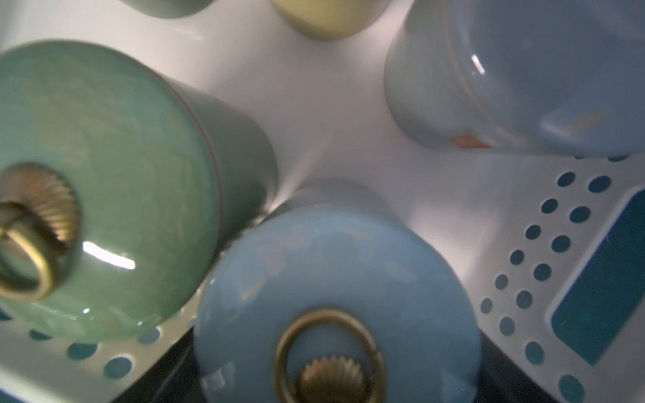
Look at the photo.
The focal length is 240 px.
the spot at column 370, row 50 distance to camera ... 0.13 m.
3D dist the spot at column 370, row 50 to the spot at column 415, row 339 ... 0.13 m.
direct distance the spot at column 133, row 274–the spot at column 450, row 394 ... 0.08 m.
the spot at column 133, row 274 depth value ... 0.06 m.
the spot at column 450, row 394 camera distance ... 0.06 m.
the spot at column 86, row 22 depth ... 0.13 m.
the spot at column 330, row 98 depth value ... 0.14 m.
